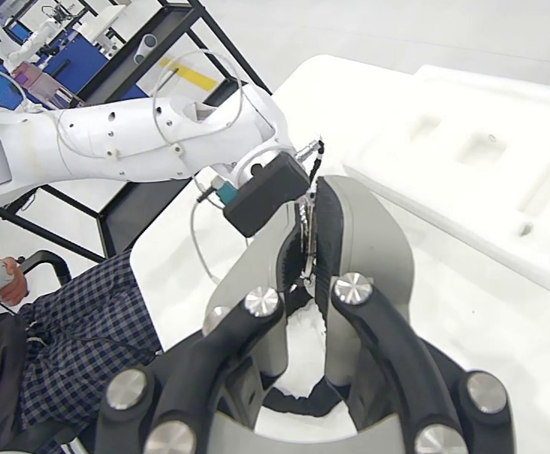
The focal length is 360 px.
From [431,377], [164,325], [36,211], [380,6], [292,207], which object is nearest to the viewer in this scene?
[431,377]

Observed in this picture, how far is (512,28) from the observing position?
1197 mm

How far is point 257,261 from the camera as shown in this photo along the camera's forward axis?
10.4 centimetres

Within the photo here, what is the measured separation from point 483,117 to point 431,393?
0.444m

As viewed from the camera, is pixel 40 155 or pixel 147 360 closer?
pixel 40 155

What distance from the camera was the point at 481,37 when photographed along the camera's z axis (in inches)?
50.05

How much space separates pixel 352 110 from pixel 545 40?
1.067 metres

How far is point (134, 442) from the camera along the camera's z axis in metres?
0.067

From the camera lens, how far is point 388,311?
77mm

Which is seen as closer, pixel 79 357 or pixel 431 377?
pixel 431 377

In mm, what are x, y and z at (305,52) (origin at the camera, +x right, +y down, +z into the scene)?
(156, -1000, 1977)

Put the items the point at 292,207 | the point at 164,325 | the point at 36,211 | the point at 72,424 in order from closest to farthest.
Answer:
the point at 292,207, the point at 164,325, the point at 72,424, the point at 36,211

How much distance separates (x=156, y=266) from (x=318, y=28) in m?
1.884

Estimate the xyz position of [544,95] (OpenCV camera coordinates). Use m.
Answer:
(0.307, -0.150, 0.359)

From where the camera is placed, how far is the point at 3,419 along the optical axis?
2.506 feet

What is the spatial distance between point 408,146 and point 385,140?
0.120 ft

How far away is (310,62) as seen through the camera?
0.760 meters

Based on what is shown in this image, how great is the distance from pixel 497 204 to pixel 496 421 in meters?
0.356

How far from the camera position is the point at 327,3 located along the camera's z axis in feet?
6.958

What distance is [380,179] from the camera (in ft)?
1.478

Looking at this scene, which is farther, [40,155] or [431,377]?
[40,155]

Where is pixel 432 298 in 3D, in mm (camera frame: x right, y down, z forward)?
(171, 79, 382)

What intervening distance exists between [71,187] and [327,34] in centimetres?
231.5
